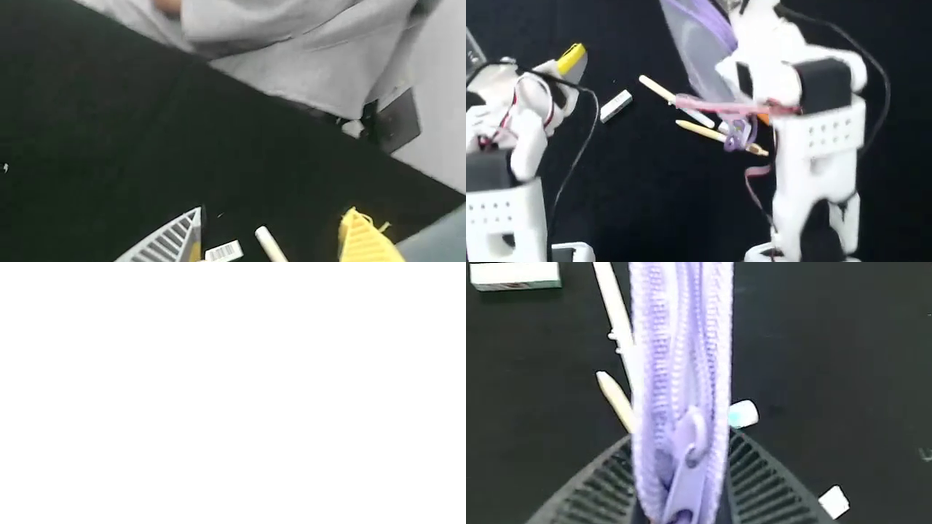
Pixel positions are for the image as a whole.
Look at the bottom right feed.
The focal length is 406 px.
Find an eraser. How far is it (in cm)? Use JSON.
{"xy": [514, 274], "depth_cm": 32.2}
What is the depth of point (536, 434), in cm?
31.2
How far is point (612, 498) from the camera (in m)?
0.096
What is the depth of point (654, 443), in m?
0.098
